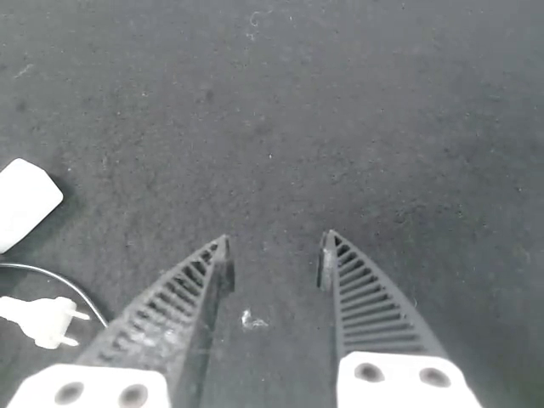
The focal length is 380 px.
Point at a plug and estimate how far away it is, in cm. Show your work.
Pixel: (42, 321)
Edges: (45, 298), (45, 348)
Size in the image = 348 - 298 = 50 px
True size: about 2.4 cm
Distance from the camera = focal length * true size / size in the image = 380 * 2.4 / 50 = 18.2 cm
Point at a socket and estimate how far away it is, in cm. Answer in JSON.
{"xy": [25, 203], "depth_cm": 22.3}
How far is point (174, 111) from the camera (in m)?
0.242
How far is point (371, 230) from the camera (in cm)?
19.2
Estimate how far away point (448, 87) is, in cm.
21.7
